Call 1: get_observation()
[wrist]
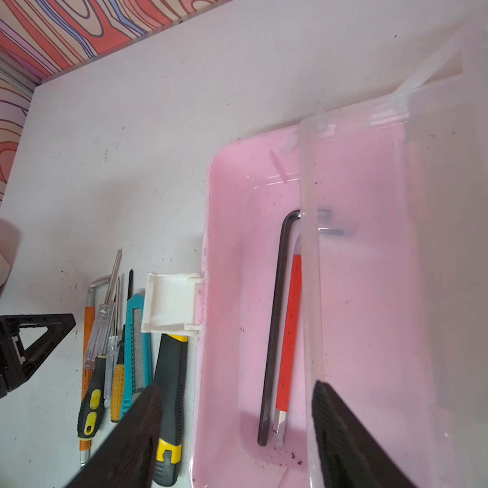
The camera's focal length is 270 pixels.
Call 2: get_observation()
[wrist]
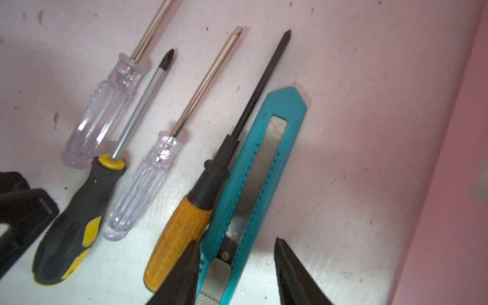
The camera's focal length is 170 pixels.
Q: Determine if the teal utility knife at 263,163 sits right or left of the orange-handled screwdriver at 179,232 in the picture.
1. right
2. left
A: 1
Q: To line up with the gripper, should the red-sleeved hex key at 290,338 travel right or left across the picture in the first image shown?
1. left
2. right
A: 1
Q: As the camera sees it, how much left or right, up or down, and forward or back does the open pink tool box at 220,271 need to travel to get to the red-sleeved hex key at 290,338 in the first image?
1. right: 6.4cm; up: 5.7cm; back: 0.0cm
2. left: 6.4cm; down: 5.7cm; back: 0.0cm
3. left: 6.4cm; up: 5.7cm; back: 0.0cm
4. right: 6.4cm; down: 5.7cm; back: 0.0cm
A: 4
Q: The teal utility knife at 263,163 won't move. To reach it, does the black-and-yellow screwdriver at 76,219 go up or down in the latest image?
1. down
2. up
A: 2
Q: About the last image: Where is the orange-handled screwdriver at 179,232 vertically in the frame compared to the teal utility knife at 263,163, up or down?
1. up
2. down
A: 2
